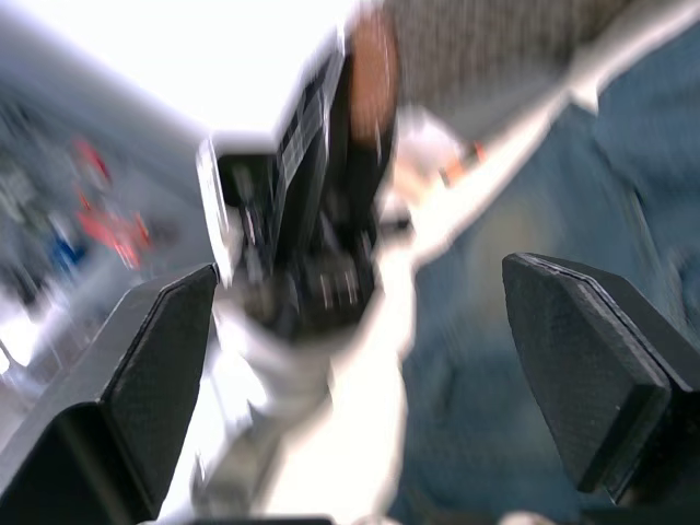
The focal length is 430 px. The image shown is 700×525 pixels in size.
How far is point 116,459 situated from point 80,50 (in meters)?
1.09

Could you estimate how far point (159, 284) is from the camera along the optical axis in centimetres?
8.1

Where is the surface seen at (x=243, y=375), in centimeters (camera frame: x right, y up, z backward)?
(-4.8, -5.3, -19.7)

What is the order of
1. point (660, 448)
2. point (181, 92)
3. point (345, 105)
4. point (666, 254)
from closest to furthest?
point (660, 448), point (345, 105), point (666, 254), point (181, 92)

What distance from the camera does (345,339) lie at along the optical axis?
0.17 metres

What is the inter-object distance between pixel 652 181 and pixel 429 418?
0.795 ft

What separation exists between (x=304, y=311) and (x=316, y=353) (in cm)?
2.5

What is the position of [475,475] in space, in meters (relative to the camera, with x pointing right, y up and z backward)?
(0.086, -0.146, -0.288)

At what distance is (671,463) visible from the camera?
0.06m

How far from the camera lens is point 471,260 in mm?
448

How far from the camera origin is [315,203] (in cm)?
13.9

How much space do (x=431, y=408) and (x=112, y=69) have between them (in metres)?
0.94

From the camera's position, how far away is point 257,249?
0.533ft

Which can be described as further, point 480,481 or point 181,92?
point 181,92

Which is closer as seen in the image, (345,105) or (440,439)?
(345,105)

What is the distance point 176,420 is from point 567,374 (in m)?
0.07

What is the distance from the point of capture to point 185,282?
0.282ft

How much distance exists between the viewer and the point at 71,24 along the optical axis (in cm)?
86.6

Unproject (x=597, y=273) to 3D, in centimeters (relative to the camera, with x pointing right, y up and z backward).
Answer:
(4.6, -0.3, -7.8)

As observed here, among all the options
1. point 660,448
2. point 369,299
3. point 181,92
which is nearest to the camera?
point 660,448

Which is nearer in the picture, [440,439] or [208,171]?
[208,171]

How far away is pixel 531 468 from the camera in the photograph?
0.26 m

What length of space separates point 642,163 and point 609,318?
31.0cm
